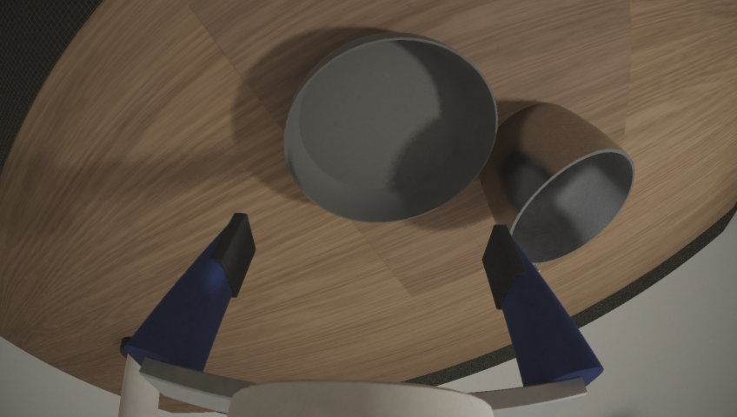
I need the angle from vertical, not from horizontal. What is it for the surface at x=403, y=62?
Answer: about 90 deg
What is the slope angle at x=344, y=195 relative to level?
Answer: about 72 deg
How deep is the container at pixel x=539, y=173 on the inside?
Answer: about 2.4 inches
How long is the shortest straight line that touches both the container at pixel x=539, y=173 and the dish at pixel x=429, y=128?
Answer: about 0.5 inches
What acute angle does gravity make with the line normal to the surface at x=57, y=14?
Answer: about 0 deg
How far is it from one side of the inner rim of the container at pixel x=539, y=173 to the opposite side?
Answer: about 4.0 inches
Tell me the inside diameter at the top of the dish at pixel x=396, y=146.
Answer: about 4.5 inches
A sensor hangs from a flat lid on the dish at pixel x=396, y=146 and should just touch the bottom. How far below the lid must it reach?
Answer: about 1.0 inches
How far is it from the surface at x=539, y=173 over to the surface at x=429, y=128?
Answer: about 2.8 inches
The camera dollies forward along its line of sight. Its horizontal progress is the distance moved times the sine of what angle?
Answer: about 45 deg
